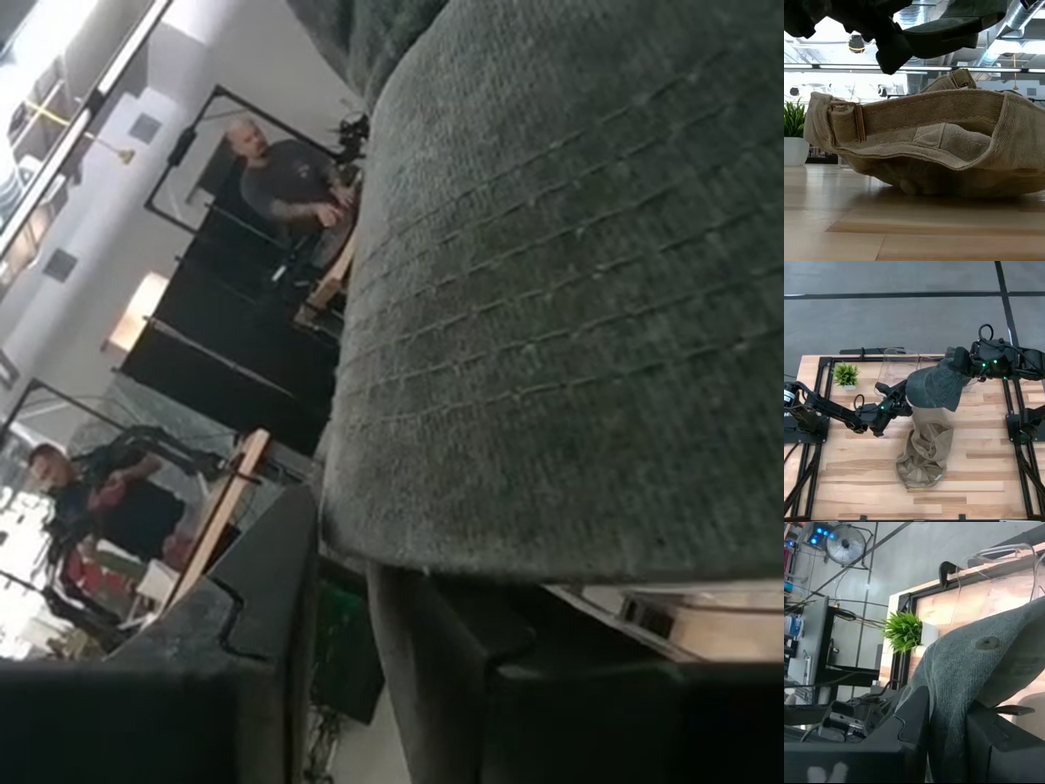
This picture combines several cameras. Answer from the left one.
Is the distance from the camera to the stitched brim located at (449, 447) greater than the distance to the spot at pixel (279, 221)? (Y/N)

N

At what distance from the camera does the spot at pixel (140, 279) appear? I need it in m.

3.589 m

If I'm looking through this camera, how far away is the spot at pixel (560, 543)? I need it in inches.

2.9 in

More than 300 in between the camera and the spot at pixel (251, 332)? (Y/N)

N

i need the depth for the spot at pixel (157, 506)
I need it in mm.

2971 mm

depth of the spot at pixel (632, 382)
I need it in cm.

7.3 cm

